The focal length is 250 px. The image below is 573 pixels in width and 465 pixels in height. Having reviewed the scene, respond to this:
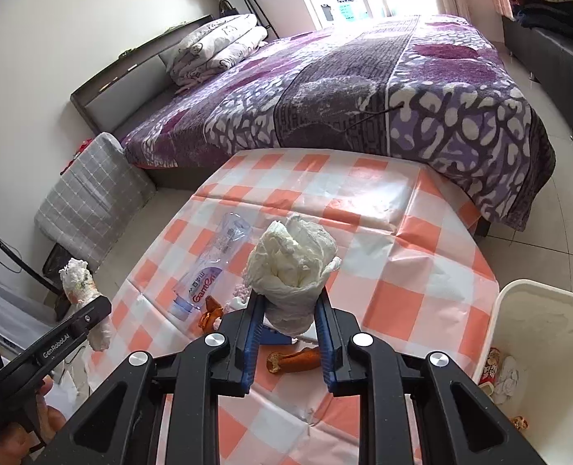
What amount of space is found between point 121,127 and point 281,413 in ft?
6.23

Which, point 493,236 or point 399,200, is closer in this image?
point 399,200

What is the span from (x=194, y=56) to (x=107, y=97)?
0.68 metres

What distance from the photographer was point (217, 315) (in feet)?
1.07

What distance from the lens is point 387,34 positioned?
700mm

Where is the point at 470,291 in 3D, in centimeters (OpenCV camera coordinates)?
(20.5, 6.7, 22.2)

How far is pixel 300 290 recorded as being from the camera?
0.336 feet

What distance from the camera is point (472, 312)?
20.2 centimetres

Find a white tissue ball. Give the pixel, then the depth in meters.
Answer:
(295,266), 0.103 meters

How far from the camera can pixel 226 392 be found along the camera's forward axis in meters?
0.07

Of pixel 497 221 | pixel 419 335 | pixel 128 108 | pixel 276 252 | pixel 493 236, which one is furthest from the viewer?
pixel 128 108

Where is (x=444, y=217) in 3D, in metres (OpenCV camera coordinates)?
(0.222, -0.021, 0.306)

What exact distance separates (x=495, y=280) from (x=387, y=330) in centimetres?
16.3

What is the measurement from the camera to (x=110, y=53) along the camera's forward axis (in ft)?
3.92

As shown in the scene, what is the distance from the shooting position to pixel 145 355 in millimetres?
63

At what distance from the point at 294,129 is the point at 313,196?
21.6 centimetres

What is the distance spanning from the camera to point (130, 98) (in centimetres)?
139.2

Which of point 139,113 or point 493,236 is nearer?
point 493,236

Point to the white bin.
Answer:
(553, 332)

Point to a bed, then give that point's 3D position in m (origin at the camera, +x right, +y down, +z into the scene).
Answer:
(373, 81), at (0.173, -0.302, 0.422)
